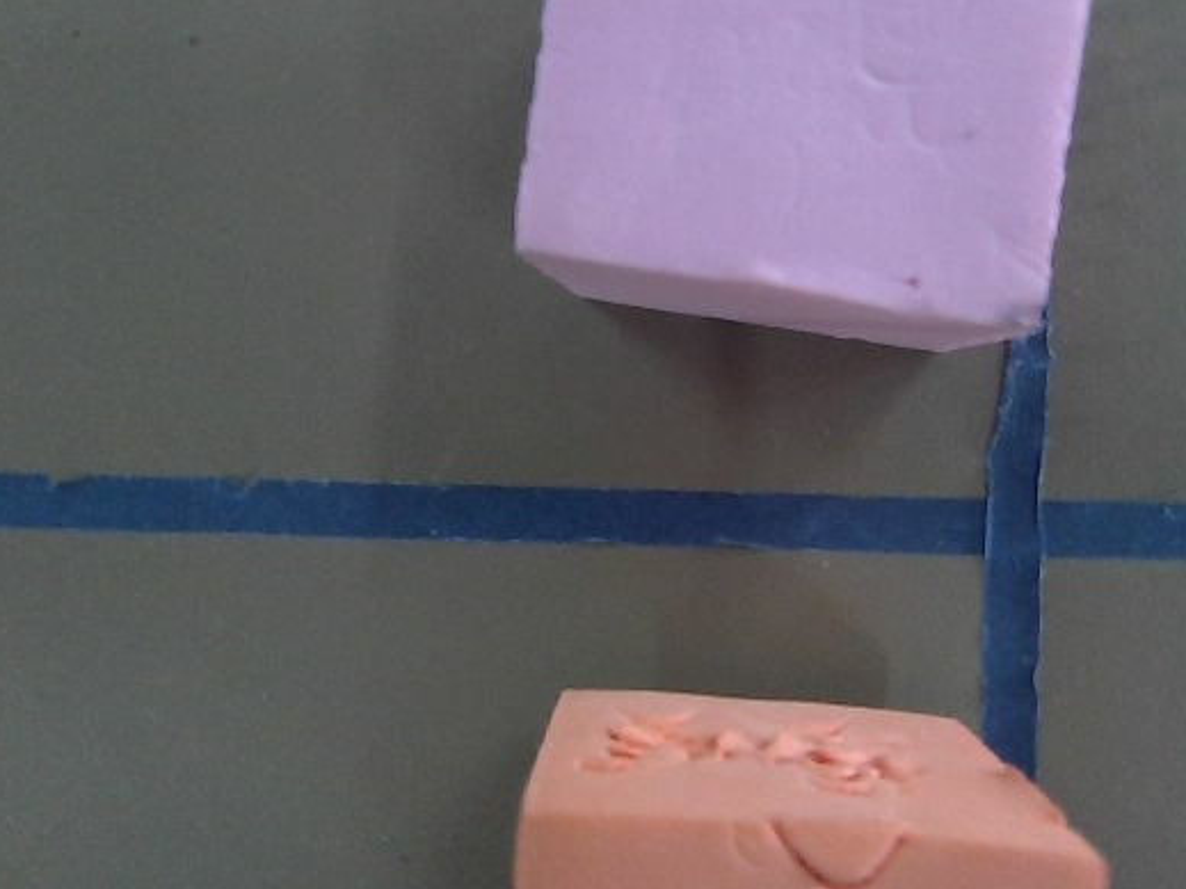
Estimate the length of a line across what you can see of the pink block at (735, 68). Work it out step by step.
Actual size ~ 6.3 cm
Edges: (541, 41), (1073, 116)
Apparent size = sqrt((1073 - 541)**2 + (116 - 41)**2) = 537 px
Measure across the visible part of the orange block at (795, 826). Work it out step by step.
Actual size ~ 6.4 cm
Edges: (517, 826), (1070, 826)
Apparent size = 1070 - 517 = 553 px
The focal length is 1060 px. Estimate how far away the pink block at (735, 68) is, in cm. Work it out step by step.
Depth = focal length * actual size / apparent size = 1060 * 6.3 / 537 = 12.4 cm
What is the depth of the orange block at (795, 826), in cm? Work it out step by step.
Depth = focal length * actual size / apparent size = 1060 * 6.4 / 553 = 12.3 cm
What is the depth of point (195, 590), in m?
0.18
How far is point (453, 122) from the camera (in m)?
0.18
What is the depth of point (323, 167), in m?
0.18
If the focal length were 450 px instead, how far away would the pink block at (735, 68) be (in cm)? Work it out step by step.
Depth = focal length * actual size / apparent size = 450 * 6.3 / 537 = 5.3 cm
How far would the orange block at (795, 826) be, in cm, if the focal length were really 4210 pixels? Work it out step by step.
Depth = focal length * actual size / apparent size = 4210 * 6.4 / 553 = 48.7 cm
